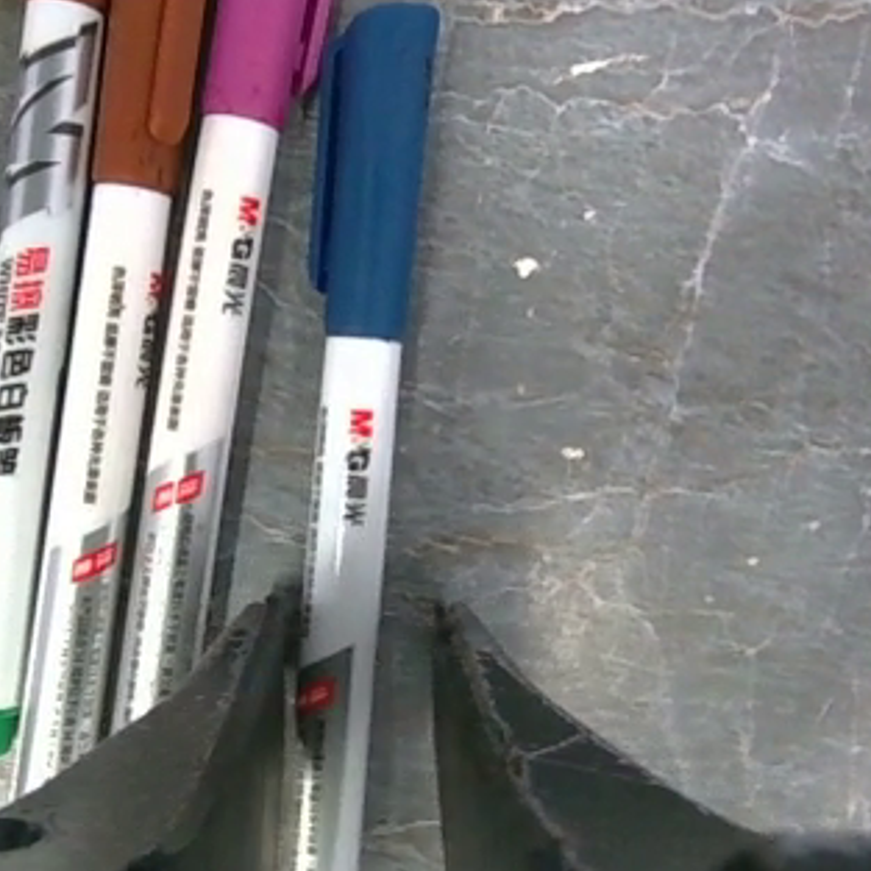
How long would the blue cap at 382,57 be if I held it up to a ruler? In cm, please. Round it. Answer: roughly 4 cm
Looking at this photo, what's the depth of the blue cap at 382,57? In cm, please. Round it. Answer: roughly 14 cm
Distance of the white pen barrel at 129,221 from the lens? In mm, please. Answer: roughly 138 mm
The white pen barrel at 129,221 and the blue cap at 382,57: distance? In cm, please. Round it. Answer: roughly 4 cm
